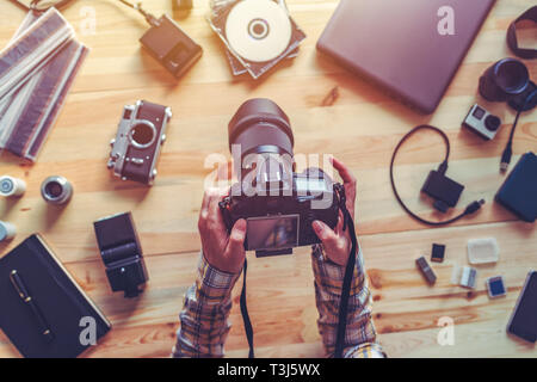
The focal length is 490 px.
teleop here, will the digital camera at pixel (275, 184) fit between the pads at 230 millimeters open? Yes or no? yes
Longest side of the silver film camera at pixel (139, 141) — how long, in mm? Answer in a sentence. It measures roughly 125 millimeters.
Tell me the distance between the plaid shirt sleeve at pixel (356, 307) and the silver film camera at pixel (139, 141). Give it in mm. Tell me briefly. roughly 419 millimeters
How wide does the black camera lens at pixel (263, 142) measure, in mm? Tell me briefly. Approximately 87 millimeters.
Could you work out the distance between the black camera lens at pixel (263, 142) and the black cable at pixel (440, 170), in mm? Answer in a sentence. The distance is about 319 millimeters.
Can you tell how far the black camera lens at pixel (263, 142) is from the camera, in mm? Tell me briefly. 667 millimeters from the camera.
